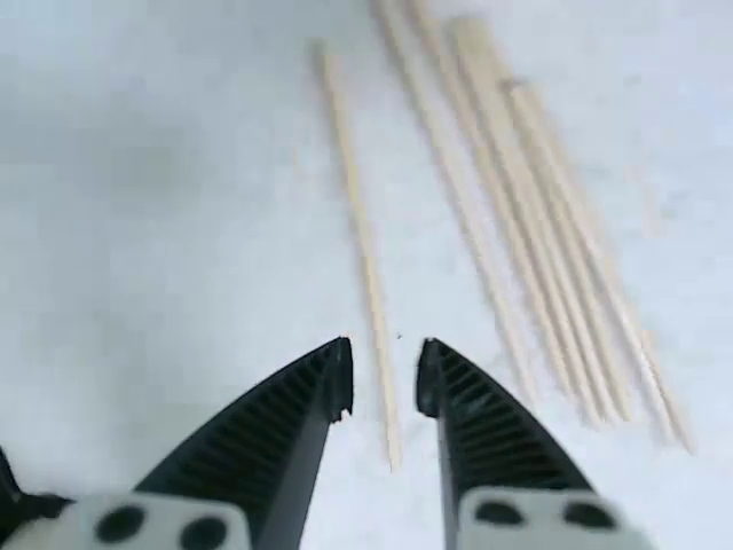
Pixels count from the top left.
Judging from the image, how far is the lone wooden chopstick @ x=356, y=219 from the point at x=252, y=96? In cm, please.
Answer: 6 centimeters.
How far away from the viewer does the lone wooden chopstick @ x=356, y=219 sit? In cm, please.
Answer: 22 centimeters.
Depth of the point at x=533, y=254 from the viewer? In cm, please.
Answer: 23 centimeters.
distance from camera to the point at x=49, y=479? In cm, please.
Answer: 22 centimeters.
